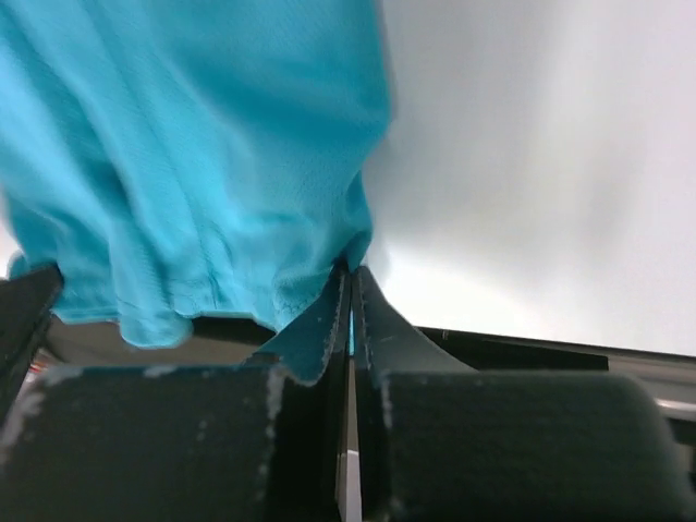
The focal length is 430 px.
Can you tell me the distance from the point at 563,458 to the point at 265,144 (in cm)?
13.3

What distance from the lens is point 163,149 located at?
0.551ft

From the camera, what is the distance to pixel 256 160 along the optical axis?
14.8 centimetres

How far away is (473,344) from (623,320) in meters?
0.06

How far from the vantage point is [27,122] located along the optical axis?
168 millimetres

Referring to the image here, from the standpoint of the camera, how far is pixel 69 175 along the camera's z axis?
0.592 ft

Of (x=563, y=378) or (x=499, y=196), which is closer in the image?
(x=563, y=378)

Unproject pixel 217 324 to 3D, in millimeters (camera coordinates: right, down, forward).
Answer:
(-75, 36, 245)

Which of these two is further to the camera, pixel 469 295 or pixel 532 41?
pixel 469 295

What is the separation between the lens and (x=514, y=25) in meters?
0.10

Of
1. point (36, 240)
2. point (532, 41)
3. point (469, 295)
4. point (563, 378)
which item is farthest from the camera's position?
point (36, 240)

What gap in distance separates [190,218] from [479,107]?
125mm

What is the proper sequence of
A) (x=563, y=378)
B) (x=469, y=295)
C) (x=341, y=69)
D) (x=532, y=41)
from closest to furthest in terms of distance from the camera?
(x=563, y=378) → (x=532, y=41) → (x=341, y=69) → (x=469, y=295)

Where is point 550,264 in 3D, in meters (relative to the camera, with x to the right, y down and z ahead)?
(0.068, 0.001, 0.142)

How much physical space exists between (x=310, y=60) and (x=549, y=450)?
0.411 ft

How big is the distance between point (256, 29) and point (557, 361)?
6.44 inches

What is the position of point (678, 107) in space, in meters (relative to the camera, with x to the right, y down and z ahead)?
(0.079, -0.037, 0.100)

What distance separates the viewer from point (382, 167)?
140mm

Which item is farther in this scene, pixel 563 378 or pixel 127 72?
pixel 127 72

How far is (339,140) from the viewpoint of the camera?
0.14 m

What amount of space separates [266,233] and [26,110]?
0.338 feet

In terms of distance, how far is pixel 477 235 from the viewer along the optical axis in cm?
14.4

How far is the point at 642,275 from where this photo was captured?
0.437 ft
